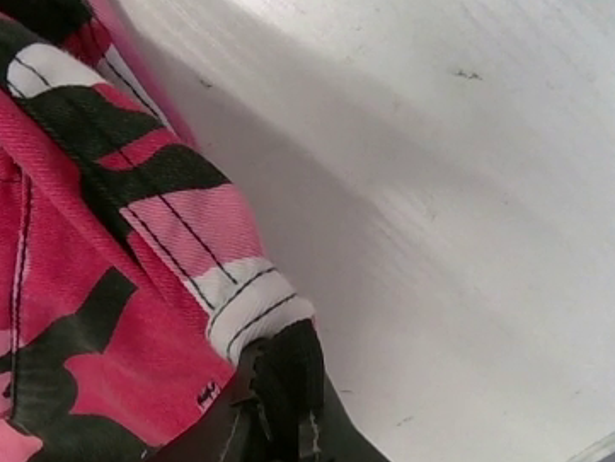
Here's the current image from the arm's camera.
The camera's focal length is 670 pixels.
1. Point (515,363) is how far from the camera? No need to be exact.
It's about 212 mm away.
2. Point (547,316) is how far from the camera? No need to be exact.
It's about 203 mm away.
3. Point (605,416) is how far from the camera? No need to be exact.
It's about 217 mm away.
4. Point (0,203) is how far from the camera? No need to be exact.
It's about 191 mm away.
5. Point (5,382) is how far from the camera? No need to be exact.
It's about 215 mm away.
